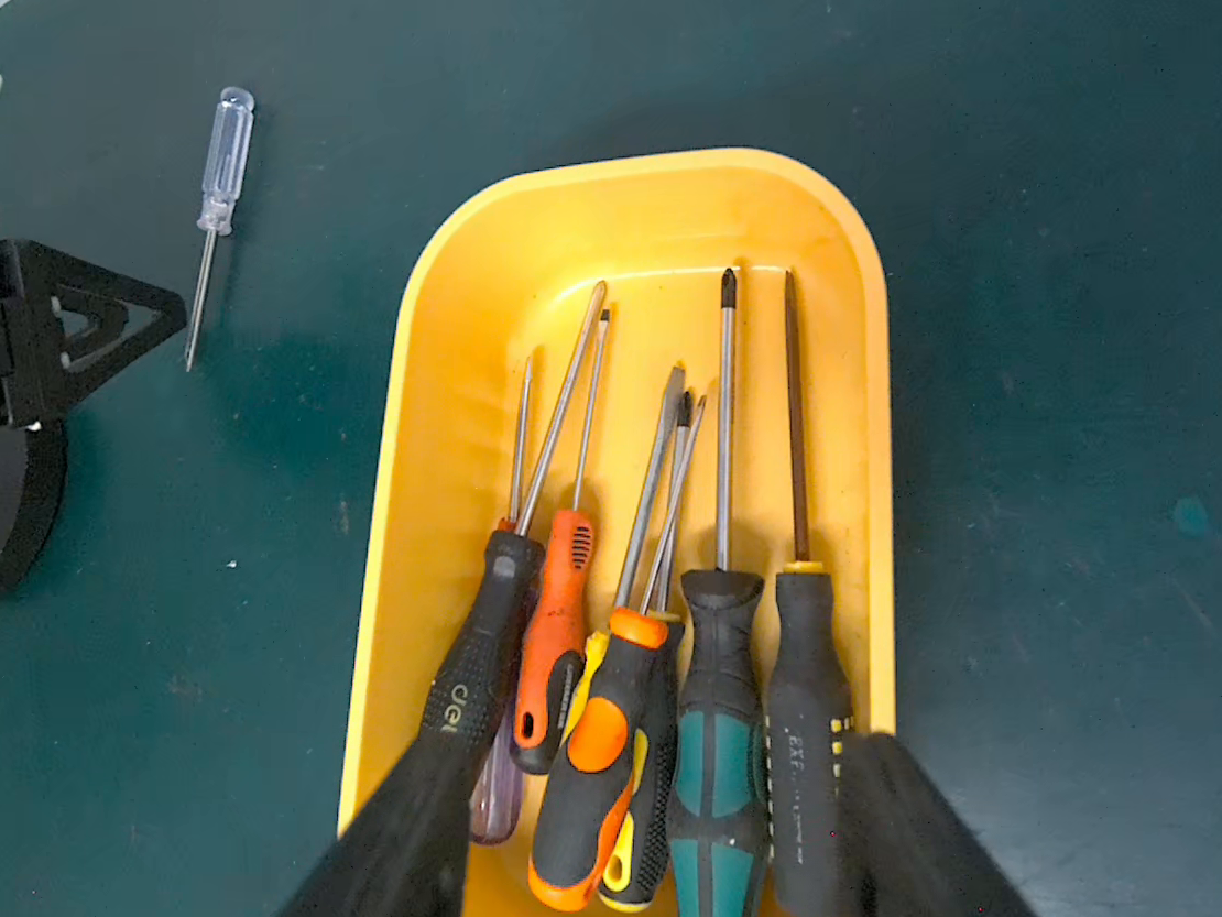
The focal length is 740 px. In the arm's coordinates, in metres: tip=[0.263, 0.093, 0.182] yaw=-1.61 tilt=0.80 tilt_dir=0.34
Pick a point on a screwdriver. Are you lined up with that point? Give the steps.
Screwdriver: pixel (713, 815)
Going straight down, the gripper lands at: (811, 670)
Error right in the picture ≈ -0.029 m
Error up in the picture ≈ -0.039 m
Picture right, in the arm's axes = (cos(yaw), sin(yaw)) = (cos(-1.61), sin(-1.61)) = (-0.039, -0.999)
Picture up, in the arm's axes = (-sin(yaw), cos(yaw)) = (0.999, -0.039)
Move = error right × picture right + error up × picture up = -0.029 × (-0.039, -0.999) + (-0.039) × (0.999, -0.039) = (-0.038, 0.030) m
Target = tip + move = (0.263, 0.093) + (-0.038, 0.030) = (0.225, 0.123) m
Length of the move = √((-0.038)² + 0.030²) = 0.048 m
Lined up (within 0.02 m)? 0.048 ≥ 0.02, so no
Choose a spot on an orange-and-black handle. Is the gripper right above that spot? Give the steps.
Orange-and-black handle: pixel (603, 754)
Going straight down, the gripper lands at: (811, 670)
Error right in the picture ≈ -0.061 m
Error up in the picture ≈ -0.024 m
Picture right, in the arm's axes = (cos(yaw), sin(yaw)) = (cos(-1.61), sin(-1.61)) = (-0.039, -0.999)
Picture up, in the arm's axes = (-sin(yaw), cos(yaw)) = (0.999, -0.039)
Move = error right × picture right + error up × picture up = -0.061 × (-0.039, -0.999) + (-0.024) × (0.999, -0.039) = (-0.022, 0.062) m
Target = tip + move = (0.263, 0.093) + (-0.022, 0.062) = (0.241, 0.155) m
Length of the move = √((-0.022)² + 0.062²) = 0.066 m
Lined up (within 0.02 m)? 0.066 ≥ 0.02, so no
